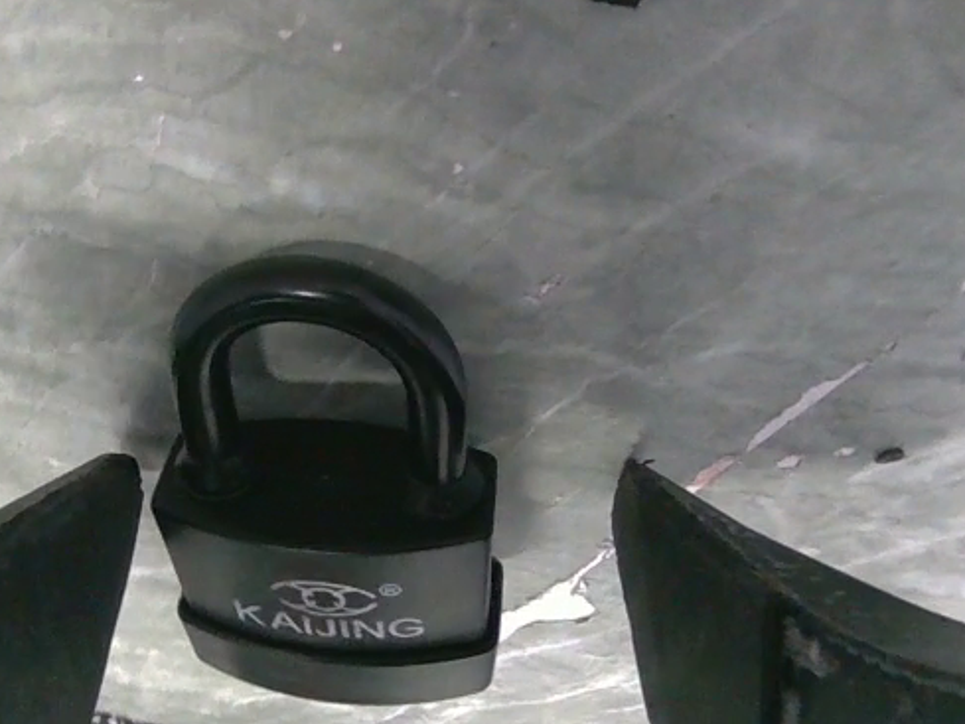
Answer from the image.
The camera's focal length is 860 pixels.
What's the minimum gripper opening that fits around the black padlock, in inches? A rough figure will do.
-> 2 inches
